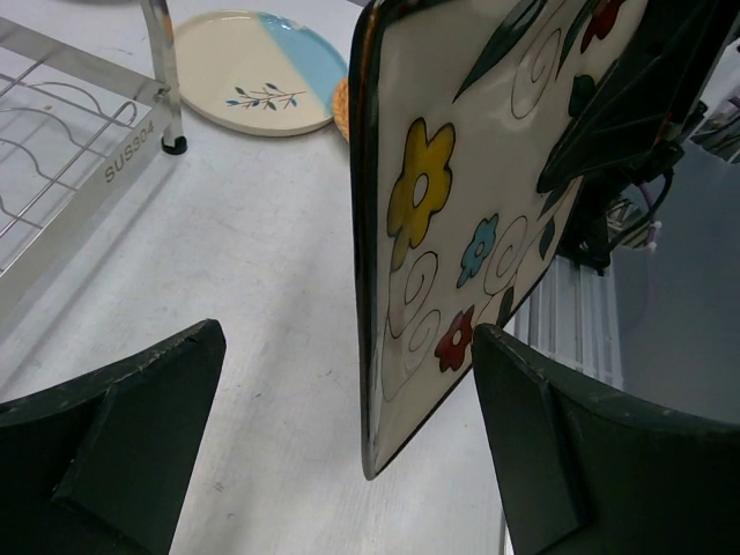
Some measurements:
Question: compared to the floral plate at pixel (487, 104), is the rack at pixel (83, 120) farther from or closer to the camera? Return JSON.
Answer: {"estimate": "farther"}

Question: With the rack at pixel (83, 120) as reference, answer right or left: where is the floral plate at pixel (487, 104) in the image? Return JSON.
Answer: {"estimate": "right"}

